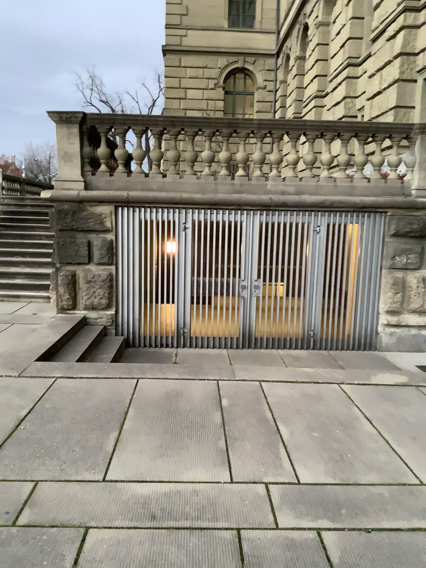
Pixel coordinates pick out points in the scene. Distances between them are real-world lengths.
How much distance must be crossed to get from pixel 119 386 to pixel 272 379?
4.69ft

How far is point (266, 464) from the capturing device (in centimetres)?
295

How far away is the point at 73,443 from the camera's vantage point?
3.10 meters

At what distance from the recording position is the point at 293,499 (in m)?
2.59

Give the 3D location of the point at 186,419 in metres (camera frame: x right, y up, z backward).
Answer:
(-0.19, -1.07, -3.56)

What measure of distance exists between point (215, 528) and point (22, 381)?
8.27 ft

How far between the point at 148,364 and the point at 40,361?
1.08 metres

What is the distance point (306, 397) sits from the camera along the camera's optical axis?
13.3 feet

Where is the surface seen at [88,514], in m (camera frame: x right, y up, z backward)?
(-0.63, -1.21, -2.41)

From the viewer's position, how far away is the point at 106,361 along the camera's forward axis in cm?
485

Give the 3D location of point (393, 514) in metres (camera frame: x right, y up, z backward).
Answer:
(0.95, -1.25, -2.49)

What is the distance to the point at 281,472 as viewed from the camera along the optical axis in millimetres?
2857

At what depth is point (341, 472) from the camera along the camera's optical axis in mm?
2883

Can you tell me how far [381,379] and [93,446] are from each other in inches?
110

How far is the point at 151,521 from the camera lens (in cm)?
238

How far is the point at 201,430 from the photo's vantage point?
3.39 m
